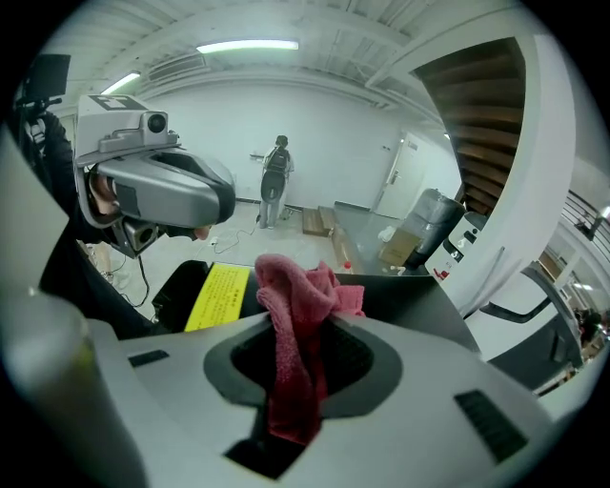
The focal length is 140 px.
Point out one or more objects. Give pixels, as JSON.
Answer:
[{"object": "red cloth", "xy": [292, 310]}]

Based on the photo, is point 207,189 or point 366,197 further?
point 366,197

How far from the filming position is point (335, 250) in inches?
89.02

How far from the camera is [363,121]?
7.291 ft

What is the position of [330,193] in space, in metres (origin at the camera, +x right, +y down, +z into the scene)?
(0.622, -1.062, 3.116)

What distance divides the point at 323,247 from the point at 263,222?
3.580ft

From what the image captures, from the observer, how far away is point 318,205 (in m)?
3.277

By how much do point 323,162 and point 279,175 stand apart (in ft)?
4.158

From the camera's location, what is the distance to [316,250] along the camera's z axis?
7.499ft

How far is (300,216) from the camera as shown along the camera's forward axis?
303.9 centimetres

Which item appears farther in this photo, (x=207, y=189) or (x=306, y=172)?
(x=306, y=172)

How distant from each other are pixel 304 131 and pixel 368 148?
1351 millimetres

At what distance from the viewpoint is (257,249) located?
207.9 centimetres

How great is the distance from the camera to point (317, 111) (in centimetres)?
214.3

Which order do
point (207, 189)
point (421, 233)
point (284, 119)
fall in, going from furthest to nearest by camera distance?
point (284, 119) → point (421, 233) → point (207, 189)

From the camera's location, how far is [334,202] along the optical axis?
3.243m

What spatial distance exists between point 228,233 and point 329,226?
175.8 centimetres

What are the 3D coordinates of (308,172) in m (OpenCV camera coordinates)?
(0.121, -1.422, 2.836)
